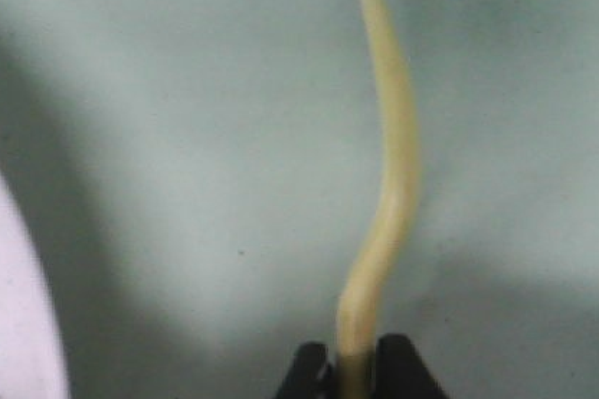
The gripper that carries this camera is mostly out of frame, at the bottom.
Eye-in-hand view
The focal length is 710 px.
If I wanted my jaws lined up with the plate located at (146,38), how far would I slide sideways? Reply in plain English.
=> 43 mm left, approximately.
What is the remaining forward travel for the fingers to reach the plate located at (146,38)? Reply in plain English.
=> It's 45 mm.
tell me up or down in the wrist image to point at the plate located at (146,38)
Reply in plain English.
=> Up, toward the plate located at (146,38).
